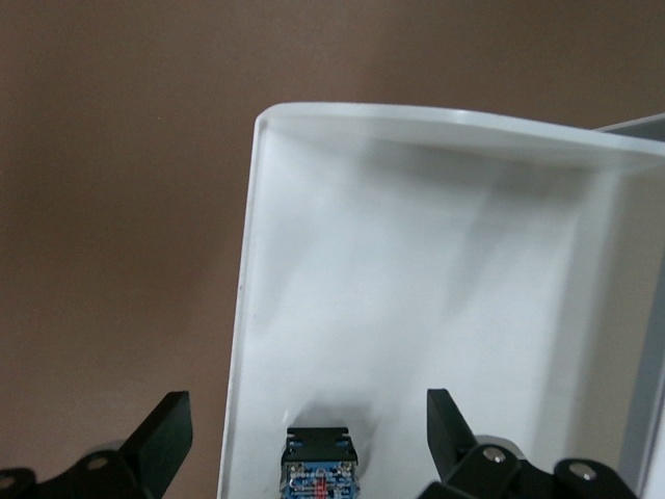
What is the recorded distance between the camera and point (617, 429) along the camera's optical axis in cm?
20.2

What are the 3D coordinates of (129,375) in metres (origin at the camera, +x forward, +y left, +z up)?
(0.406, 0.209, -0.127)

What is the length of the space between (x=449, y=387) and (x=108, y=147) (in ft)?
1.185

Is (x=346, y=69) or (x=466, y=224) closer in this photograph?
(x=466, y=224)

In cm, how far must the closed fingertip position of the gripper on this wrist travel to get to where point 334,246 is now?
7.2

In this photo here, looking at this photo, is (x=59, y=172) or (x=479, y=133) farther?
(x=59, y=172)

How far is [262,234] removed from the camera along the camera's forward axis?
19.3cm

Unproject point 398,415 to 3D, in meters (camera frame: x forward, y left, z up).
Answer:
(0.217, -0.034, -0.089)

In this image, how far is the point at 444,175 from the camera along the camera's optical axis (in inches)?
7.81

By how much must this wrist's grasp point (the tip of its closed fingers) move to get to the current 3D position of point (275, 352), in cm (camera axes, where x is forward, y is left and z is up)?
(3.9, 1.9, 0.8)

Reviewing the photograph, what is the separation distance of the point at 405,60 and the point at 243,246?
11.65 inches

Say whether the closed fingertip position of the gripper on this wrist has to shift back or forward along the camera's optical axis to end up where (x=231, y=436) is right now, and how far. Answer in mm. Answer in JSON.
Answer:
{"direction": "forward", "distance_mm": 41}

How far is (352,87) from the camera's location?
1.286 feet

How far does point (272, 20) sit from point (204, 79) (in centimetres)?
8.5

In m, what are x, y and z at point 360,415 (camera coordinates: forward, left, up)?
(0.214, -0.013, -0.088)

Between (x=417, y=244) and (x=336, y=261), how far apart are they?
42 mm

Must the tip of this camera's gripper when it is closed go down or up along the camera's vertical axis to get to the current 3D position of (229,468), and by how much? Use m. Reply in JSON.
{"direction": "down", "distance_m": 0.053}

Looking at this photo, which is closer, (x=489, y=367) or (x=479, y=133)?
(x=479, y=133)

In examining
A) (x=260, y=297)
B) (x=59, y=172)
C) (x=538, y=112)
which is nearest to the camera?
(x=260, y=297)

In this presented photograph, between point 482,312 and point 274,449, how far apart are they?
5.17 inches

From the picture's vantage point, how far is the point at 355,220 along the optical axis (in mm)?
199

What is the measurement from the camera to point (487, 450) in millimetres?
105

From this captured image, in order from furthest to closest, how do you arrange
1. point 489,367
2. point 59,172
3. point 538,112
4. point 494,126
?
point 538,112, point 59,172, point 489,367, point 494,126

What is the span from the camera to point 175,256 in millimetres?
395

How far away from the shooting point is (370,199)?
19.8 centimetres

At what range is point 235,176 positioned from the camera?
1.288 feet

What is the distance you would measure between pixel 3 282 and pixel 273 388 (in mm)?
340
